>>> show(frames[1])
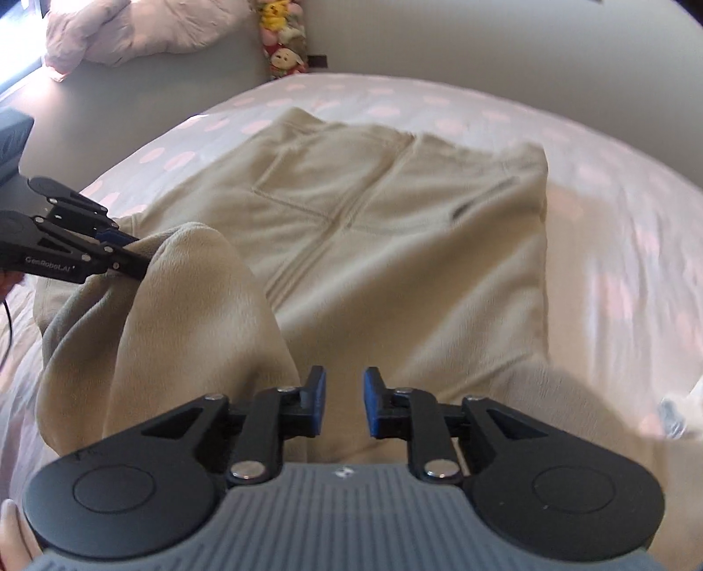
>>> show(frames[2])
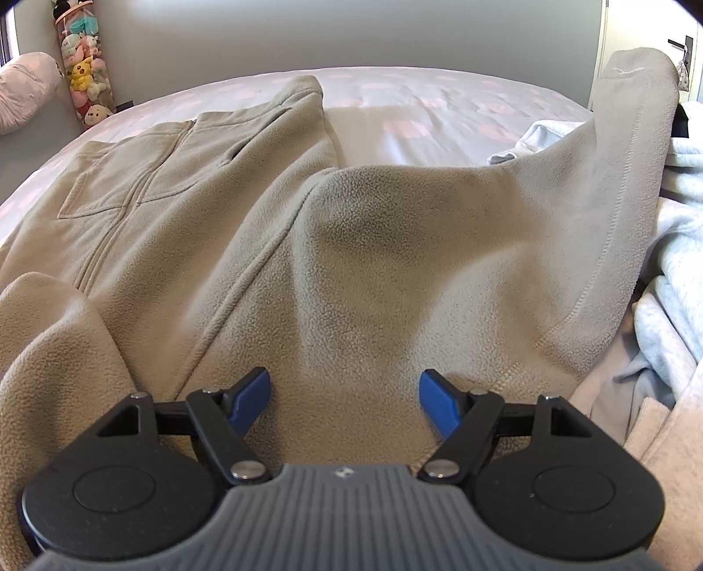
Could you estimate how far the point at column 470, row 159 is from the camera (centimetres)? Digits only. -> 36.3
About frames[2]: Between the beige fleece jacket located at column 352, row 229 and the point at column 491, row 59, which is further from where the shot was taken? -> point at column 491, row 59
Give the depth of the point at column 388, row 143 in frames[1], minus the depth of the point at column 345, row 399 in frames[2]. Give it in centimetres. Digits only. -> 30.2
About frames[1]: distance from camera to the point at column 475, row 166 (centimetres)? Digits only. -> 40.2
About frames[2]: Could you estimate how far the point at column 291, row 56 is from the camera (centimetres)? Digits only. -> 139.3
